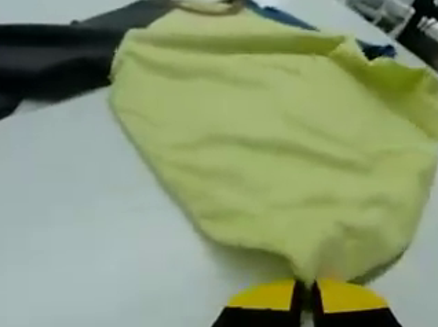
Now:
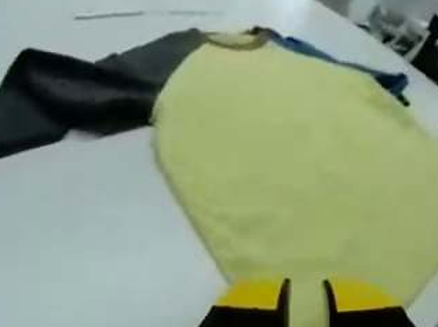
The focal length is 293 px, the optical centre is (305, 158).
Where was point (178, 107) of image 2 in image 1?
[143, 69]
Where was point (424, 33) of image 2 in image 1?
[407, 13]
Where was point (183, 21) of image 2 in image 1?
out of view
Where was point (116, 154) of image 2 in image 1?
[66, 126]
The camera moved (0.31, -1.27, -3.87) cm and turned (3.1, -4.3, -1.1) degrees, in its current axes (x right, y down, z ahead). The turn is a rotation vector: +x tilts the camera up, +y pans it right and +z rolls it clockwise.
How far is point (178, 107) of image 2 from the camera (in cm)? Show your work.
Match in image 1: (143, 69)
Lens distortion: too large to triangulate
Depth ≈ 25.4 cm
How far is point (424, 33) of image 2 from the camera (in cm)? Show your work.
Match in image 1: (407, 13)
Lens distortion: too large to triangulate
Depth ≈ 191.6 cm
